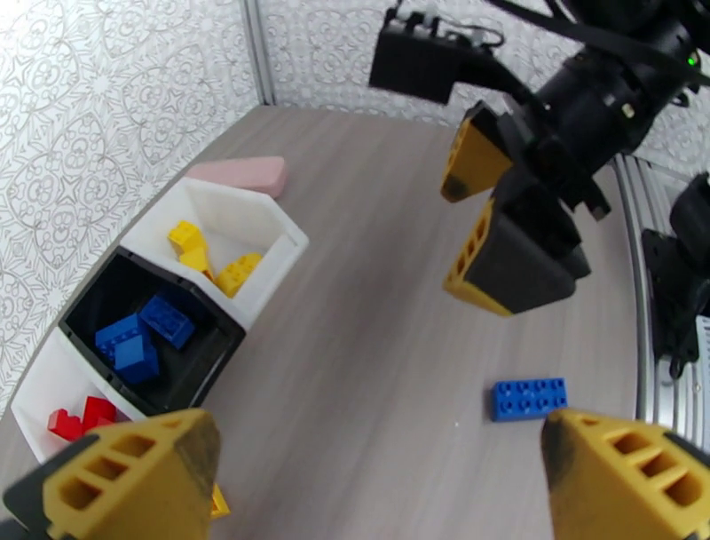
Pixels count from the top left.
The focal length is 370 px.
In an image editor, if I drag the yellow lego @ [185, 237] horizontally until it overlaps the gripper, which direction, right or left, do I drag?
Right
If the gripper was sweeping leftward in the camera view to line up with the pink block @ [262, 175] and stopped now, which describes its error, stopped short or overshot?
Stopped short
Suppose another picture is butted against this photo's right edge. Is the yellow lego @ [185, 237] nearer that shared border than the opposite edge?
No
